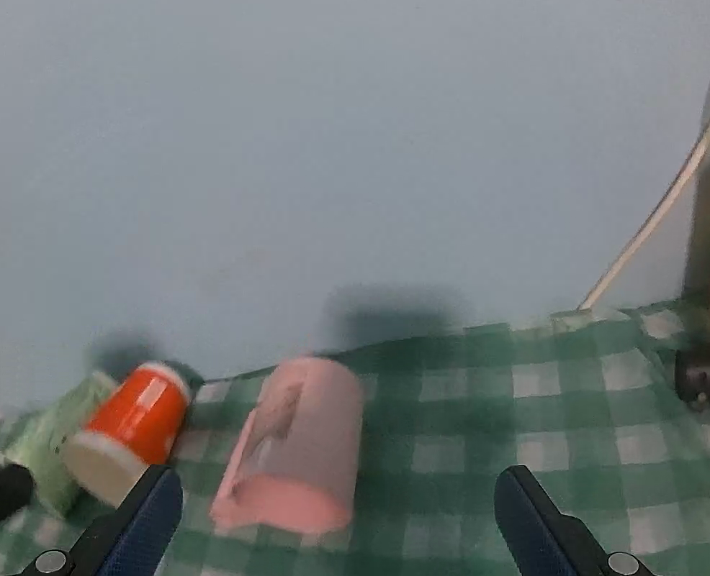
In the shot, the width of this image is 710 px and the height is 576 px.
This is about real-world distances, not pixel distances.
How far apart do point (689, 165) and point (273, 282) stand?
32.0 cm

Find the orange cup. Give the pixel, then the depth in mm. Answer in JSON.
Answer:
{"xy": [131, 425], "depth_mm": 290}

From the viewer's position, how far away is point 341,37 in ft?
0.732

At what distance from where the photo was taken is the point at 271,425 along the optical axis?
0.244m

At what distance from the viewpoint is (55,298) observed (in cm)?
34.7

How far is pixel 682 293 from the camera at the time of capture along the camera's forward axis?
0.302 metres

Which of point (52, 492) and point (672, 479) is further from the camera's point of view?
point (52, 492)

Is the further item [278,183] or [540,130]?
[278,183]

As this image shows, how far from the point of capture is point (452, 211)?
0.951 ft

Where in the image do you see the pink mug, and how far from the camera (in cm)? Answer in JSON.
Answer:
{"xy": [300, 457], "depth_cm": 22.5}

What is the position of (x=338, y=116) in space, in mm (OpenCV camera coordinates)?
(-9, -103, 254)

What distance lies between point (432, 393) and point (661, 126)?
0.255 metres

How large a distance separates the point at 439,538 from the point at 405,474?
0.171ft

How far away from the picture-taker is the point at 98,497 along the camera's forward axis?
0.319 meters

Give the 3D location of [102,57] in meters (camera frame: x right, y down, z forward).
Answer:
(-0.155, -0.154, 0.223)

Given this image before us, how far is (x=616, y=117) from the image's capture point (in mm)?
233

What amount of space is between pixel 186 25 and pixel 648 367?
1.226 ft

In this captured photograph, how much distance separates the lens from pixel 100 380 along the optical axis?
1.180 ft

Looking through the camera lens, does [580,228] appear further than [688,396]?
Yes
